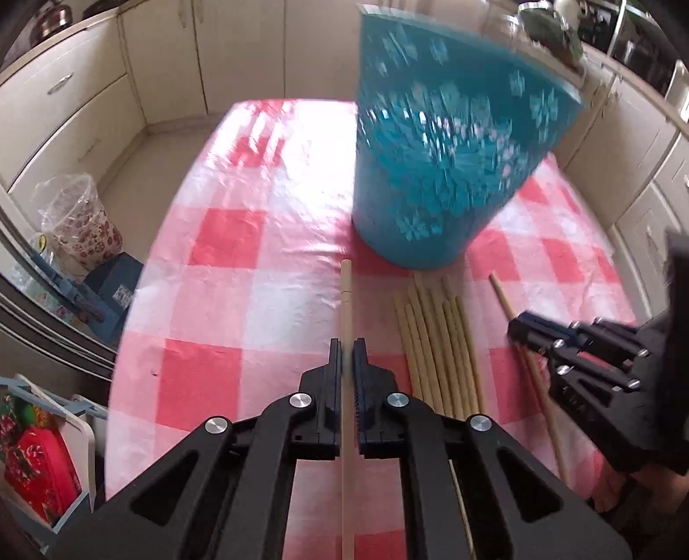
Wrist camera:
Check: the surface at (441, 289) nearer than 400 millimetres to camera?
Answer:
yes
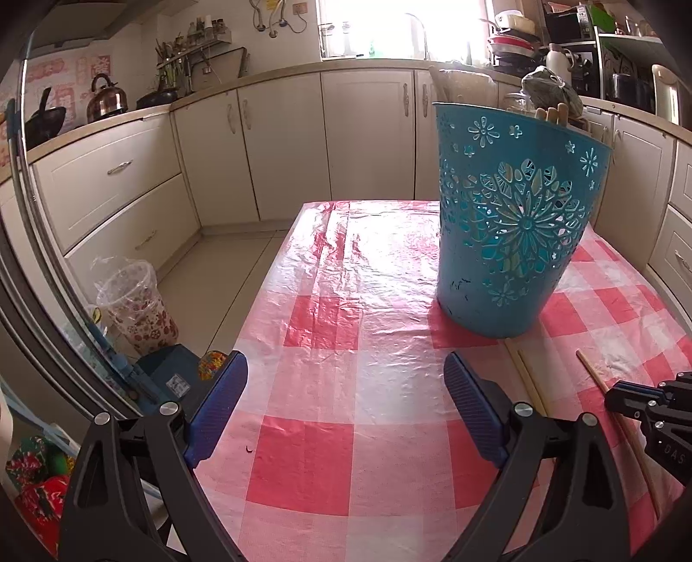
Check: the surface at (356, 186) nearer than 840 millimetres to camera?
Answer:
no
